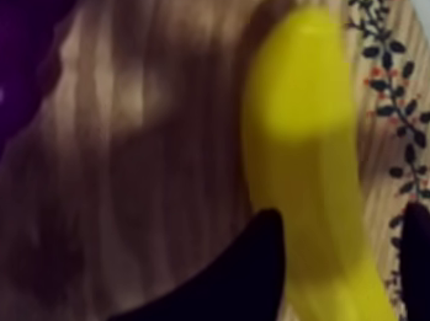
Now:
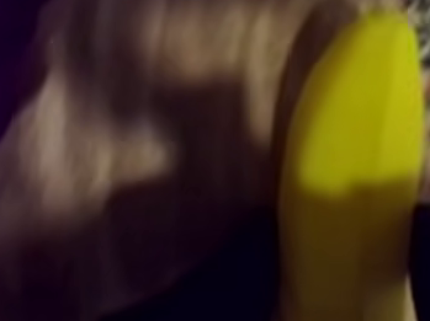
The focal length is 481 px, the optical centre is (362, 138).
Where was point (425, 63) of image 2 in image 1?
[368, 51]
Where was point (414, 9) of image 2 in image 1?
[358, 6]
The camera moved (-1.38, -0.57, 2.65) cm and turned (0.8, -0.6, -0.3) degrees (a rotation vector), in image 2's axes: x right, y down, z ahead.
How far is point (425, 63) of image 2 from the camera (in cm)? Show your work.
Same point in image 1: (368, 51)
Lens distortion: small
Corrected for the turn = (368, 51) rotated by (-0.8, 0.6, 0.3) degrees = (373, 58)
Shift in x = 373 - 425 = -52 px
Pixels from centre = 373 - 362 = 11 px
Depth = (focal length * move right - pixels from centre * move ahead) / shift = (481 * (-1.38) - 11 * 2.65) / (-52) = (-663.78 - 29.15) / (-52) = -692.93 / (-52) = 13.3 cm
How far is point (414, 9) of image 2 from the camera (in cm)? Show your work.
Same point in image 1: (358, 6)
Lens distortion: too large to triangulate
Estimated depth ~ 12.8 cm
